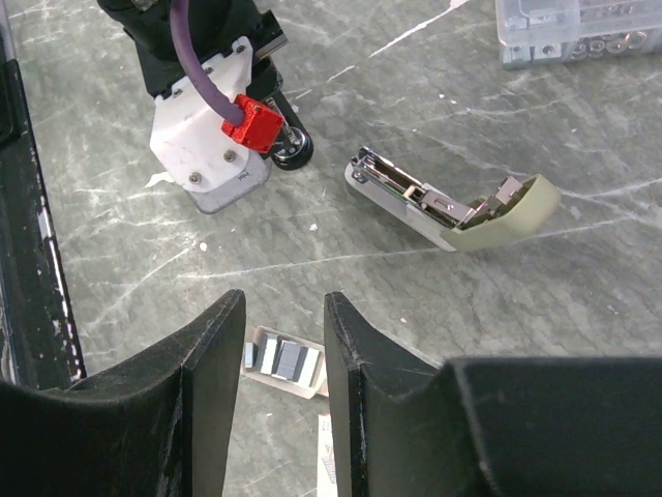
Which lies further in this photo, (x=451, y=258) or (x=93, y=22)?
(x=93, y=22)

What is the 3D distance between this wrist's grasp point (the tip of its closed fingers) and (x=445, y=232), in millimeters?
174

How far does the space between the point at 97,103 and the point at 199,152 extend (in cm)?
32.0

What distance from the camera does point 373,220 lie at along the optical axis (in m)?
0.343

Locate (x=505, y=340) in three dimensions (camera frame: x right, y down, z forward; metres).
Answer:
(0.113, 0.060, 0.300)

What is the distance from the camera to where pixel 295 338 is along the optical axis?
328mm

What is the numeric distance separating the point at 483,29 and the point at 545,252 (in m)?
0.191

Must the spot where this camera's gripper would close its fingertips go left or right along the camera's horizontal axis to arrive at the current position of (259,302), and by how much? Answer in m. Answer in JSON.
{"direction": "left", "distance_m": 0.040}

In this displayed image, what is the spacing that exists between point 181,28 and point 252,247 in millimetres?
202

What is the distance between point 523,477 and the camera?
0.030 meters

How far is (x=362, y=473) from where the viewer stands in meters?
0.067

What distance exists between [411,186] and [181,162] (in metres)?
0.167

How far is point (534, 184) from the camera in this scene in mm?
209

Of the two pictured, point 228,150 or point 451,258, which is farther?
point 451,258

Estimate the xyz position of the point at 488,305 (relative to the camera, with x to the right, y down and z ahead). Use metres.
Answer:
(0.105, 0.038, 0.308)

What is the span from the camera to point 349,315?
11.9 centimetres

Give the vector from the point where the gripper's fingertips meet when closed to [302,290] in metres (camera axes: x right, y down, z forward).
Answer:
(-0.006, 0.014, 0.190)

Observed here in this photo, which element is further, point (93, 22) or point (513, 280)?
point (93, 22)

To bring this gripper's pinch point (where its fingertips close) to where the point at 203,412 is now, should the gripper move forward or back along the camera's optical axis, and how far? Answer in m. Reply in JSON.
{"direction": "back", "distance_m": 0.061}

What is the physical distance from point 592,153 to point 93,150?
0.431m

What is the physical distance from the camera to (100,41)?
472 mm

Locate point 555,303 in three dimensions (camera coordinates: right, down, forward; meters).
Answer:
(0.145, 0.036, 0.300)

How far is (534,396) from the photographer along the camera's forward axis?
34 millimetres

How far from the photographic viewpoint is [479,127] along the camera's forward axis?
346 mm

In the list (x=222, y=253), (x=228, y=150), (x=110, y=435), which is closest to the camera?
(x=110, y=435)

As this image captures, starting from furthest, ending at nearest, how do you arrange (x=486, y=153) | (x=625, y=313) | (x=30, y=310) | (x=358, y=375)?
(x=30, y=310) > (x=486, y=153) > (x=625, y=313) > (x=358, y=375)

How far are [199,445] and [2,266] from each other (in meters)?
0.435
